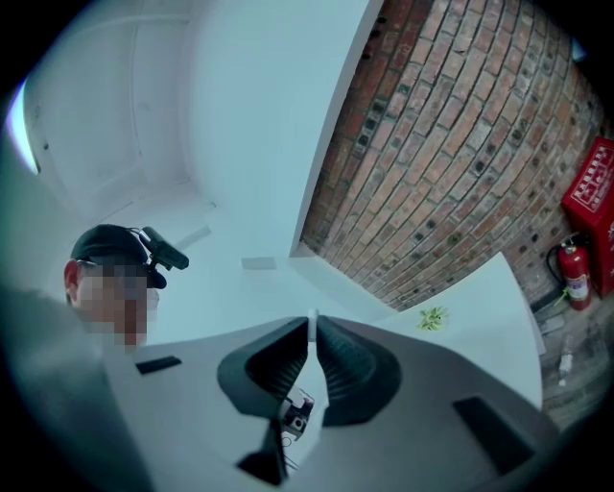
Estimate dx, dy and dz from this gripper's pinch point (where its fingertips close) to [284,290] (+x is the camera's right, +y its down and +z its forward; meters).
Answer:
(-0.175, 0.249, 0.817)

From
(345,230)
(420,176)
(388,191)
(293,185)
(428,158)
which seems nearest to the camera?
(428,158)

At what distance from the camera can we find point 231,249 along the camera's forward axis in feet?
2.868

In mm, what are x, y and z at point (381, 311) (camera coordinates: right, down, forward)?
(447, 431, 834)

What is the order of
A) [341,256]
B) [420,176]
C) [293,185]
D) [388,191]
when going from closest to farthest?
[420,176] → [388,191] → [293,185] → [341,256]

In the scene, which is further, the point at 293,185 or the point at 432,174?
the point at 293,185

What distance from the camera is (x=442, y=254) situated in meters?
0.501

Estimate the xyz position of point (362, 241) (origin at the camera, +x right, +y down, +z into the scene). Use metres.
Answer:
(0.258, -0.017, 0.720)

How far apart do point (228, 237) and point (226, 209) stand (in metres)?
0.299

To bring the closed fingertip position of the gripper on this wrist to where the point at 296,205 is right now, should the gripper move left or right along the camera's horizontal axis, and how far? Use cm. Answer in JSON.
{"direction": "left", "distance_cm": 6.1}

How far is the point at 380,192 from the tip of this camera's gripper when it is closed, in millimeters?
583

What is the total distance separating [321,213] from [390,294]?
63.4 centimetres

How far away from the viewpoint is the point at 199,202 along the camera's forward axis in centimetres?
113.3

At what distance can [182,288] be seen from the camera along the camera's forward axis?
734 millimetres

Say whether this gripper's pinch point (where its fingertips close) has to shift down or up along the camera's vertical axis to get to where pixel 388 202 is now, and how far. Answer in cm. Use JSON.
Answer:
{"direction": "up", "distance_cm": 22.8}

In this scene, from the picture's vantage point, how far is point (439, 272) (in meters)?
0.547

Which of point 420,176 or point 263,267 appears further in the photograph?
point 263,267

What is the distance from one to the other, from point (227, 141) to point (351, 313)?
4.016 ft

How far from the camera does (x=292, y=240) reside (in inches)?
31.81

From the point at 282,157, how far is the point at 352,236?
0.504 m

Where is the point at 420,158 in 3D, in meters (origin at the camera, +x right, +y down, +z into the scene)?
(0.371, -0.297, 0.382)

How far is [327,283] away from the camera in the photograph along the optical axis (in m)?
0.879

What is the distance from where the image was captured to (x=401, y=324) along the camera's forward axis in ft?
1.622

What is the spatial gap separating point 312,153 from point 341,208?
11.81 inches

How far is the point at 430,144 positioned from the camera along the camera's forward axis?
0.338 m

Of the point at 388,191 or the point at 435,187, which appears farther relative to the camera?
the point at 388,191

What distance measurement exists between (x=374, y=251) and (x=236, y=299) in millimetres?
850
